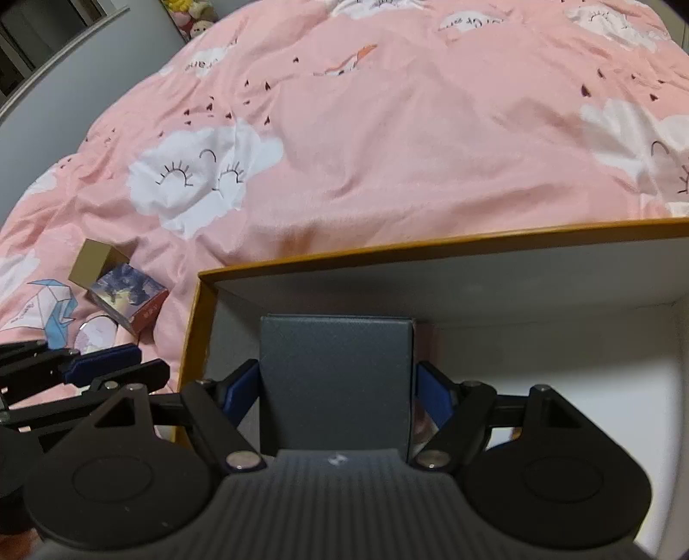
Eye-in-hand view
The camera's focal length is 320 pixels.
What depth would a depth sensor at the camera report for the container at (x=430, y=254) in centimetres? 12.3
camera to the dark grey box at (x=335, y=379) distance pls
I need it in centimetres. 11.9
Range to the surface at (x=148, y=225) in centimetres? 34.6
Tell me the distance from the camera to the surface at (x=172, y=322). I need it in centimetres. 27.9
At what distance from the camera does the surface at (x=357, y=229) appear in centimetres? 21.2
